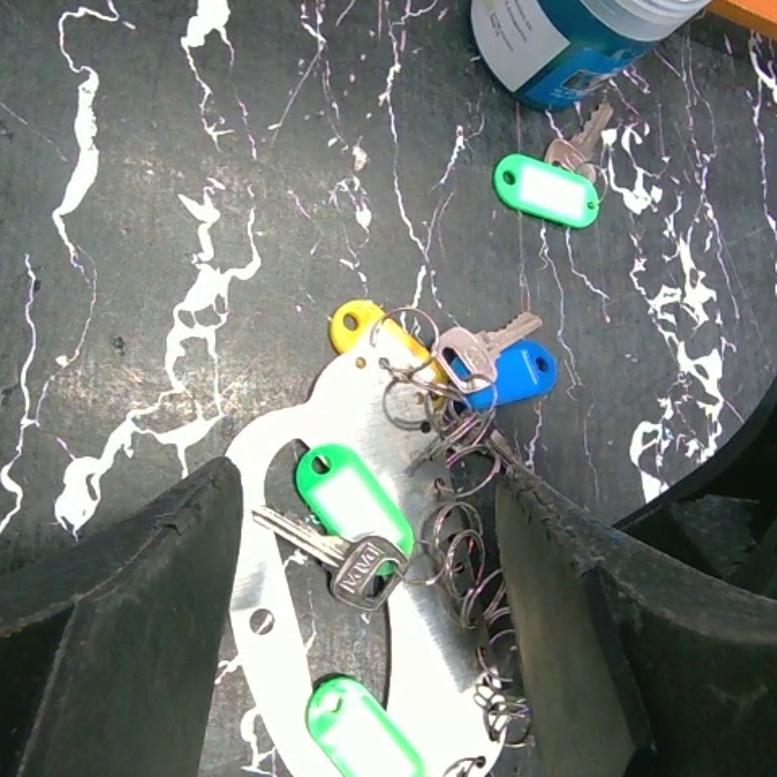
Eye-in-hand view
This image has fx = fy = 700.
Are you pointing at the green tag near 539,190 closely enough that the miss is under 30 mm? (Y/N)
N

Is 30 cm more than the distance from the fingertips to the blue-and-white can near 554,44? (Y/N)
Y

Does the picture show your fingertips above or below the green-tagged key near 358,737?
In the picture, the fingertips are above the green-tagged key near 358,737.

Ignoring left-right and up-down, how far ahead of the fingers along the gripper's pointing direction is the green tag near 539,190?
15.9 cm or so.

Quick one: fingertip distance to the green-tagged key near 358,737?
It's 11.4 cm.

